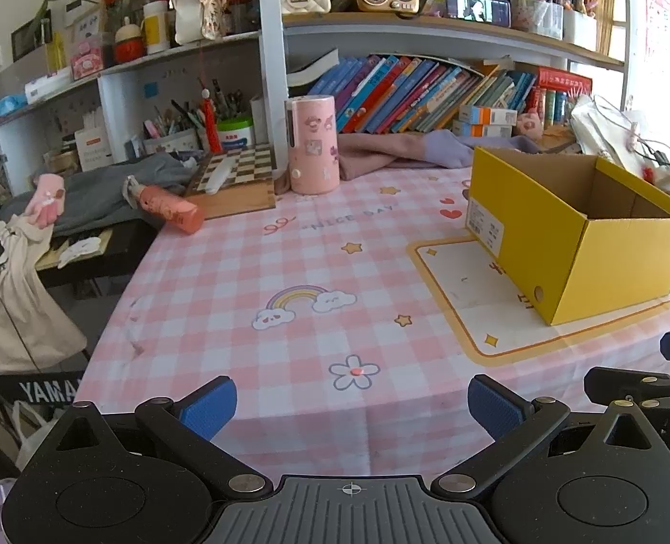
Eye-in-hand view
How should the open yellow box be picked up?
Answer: Grip a side wall gently.
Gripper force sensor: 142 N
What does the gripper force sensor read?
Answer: 142 N.
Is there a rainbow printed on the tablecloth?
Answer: Yes, with clouds.
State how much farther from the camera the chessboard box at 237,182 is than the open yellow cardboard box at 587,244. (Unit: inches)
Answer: About 11.4 inches
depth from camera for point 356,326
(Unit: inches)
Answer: About 12.5 inches
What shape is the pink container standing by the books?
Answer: Cylindrical.
